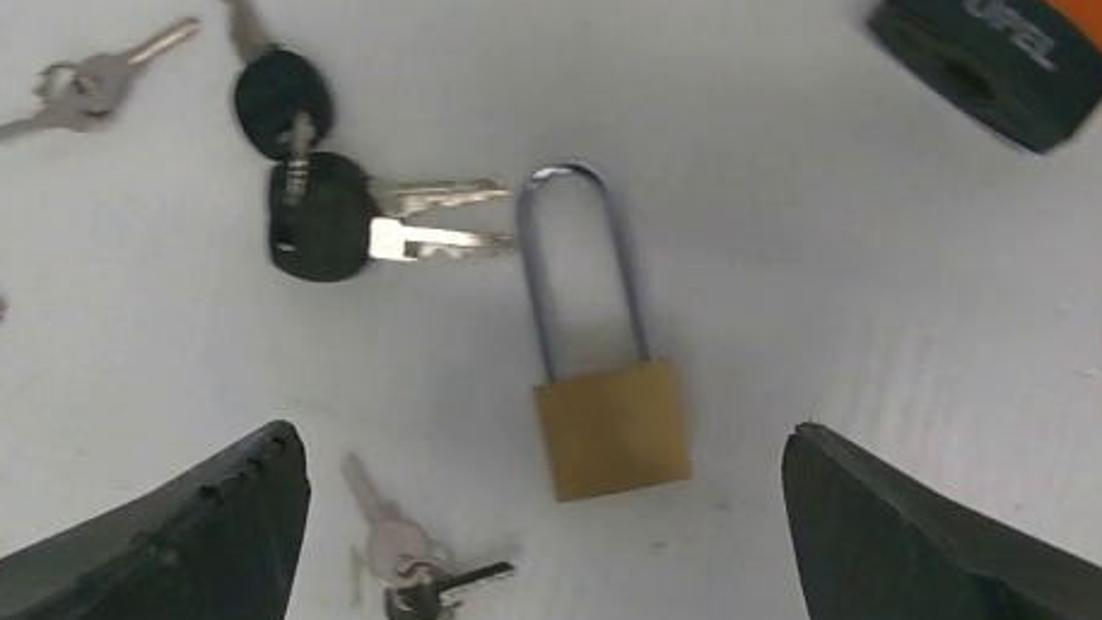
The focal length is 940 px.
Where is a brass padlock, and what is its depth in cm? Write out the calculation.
Position in the image: (613, 423)
Edge pixels: (562, 165), (627, 491)
Size in the image = √((627 − 562)² + (491 − 165)²) = 332 px
Actual size ≈ 7.3 cm
Depth = focal length × actual size ÷ size in the image = 940 × 7.3 ÷ 332 = 20.7 cm
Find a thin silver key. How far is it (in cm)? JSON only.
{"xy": [249, 34], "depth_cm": 21.7}
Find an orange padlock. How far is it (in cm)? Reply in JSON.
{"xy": [1016, 13], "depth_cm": 17.3}
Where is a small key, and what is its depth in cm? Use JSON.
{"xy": [341, 230], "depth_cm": 20.4}
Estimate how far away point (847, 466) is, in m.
0.12
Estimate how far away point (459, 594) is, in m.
0.21
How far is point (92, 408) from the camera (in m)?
0.23
